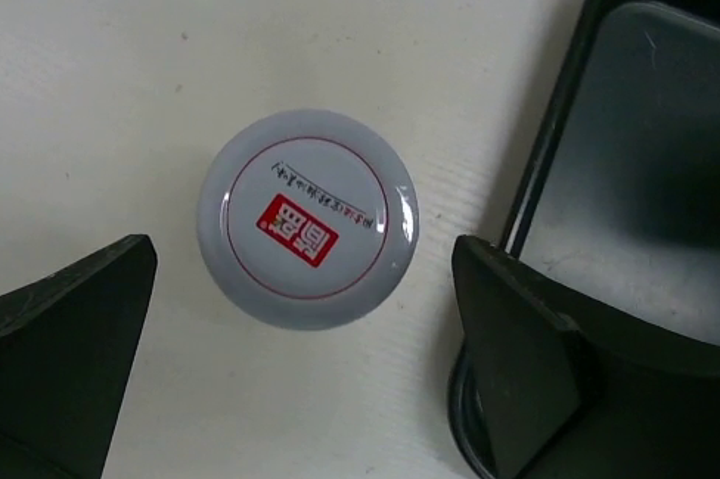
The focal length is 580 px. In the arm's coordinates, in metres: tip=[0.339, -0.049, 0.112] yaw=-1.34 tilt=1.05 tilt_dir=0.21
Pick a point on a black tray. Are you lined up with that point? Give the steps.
Black tray: at (676, 99)
Spot straight below the gripper: (301, 250)
Error right in the picture ≈ 0.171 m
Error up in the picture ≈ 0.073 m
Picture right, in the arm's axes = (cos(yaw), sin(yaw)) = (cos(-1.34), sin(-1.34)) = (0.229, -0.973)
Picture up, in the arm's axes = (-sin(yaw), cos(yaw)) = (0.973, 0.229)
Move = error right · picture right + error up · picture up = 0.171 · (0.229, -0.973) + 0.073 · (0.973, 0.229) = (0.110, -0.150) m
New position = tip + move = (0.339, -0.049) + (0.110, -0.150) = (0.449, -0.199) m
Length of the move = √(0.110² + (-0.150)²) = 0.186 m
Lined up (within 0.02 m)? 0.186 ≥ 0.02, so no
